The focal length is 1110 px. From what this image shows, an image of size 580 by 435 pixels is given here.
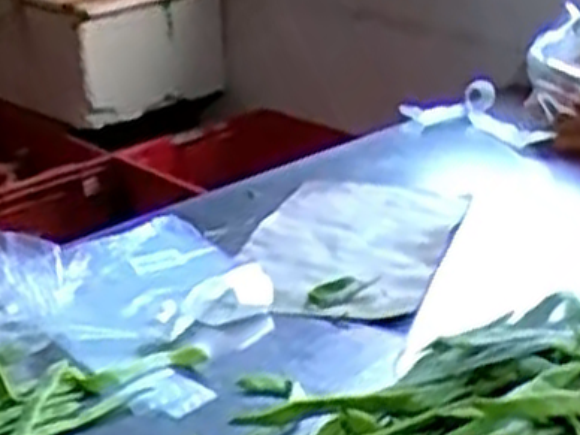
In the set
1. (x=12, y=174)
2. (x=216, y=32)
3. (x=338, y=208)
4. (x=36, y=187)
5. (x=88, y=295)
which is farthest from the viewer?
(x=216, y=32)

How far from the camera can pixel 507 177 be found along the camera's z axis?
1.526 m

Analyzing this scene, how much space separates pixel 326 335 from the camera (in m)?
1.144

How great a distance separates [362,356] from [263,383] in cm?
12.6

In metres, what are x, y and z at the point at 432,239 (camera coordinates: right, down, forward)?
(0.168, 0.026, 1.305)

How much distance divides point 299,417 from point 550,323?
22.0 centimetres

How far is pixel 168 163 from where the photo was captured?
2.247m

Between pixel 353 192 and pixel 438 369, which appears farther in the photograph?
pixel 353 192

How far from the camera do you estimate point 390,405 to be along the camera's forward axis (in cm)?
91.0

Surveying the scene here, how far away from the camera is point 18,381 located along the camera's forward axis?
105.3 centimetres

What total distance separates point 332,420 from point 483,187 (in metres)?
0.675

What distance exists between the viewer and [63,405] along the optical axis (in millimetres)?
1022

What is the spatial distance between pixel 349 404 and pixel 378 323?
27.1 cm

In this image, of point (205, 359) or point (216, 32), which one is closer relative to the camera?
point (205, 359)

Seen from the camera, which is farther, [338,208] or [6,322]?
[338,208]

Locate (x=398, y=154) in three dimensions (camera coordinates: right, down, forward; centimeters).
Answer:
(15.5, -9.0, 158.7)

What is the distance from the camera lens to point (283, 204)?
1.462 metres

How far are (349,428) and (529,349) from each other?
0.159m

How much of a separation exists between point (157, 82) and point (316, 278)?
119.3 centimetres

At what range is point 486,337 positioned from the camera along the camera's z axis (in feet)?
3.035

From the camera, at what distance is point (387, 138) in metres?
1.645

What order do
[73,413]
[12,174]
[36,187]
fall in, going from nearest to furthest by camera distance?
[73,413] → [36,187] → [12,174]

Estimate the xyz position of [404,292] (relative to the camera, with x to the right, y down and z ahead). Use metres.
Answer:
(0.127, 0.083, 1.235)
